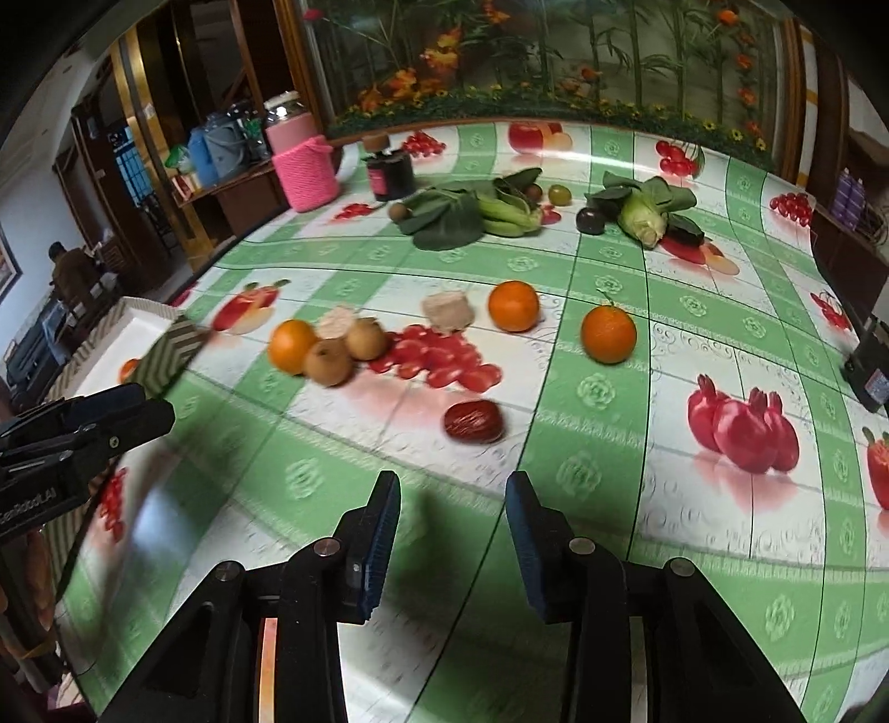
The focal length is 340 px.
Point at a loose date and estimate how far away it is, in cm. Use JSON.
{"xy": [473, 421], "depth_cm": 15.0}
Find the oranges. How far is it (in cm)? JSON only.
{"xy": [609, 335], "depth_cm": 15.8}
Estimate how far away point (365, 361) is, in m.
0.202
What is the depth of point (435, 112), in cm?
89.8
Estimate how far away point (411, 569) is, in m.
0.127
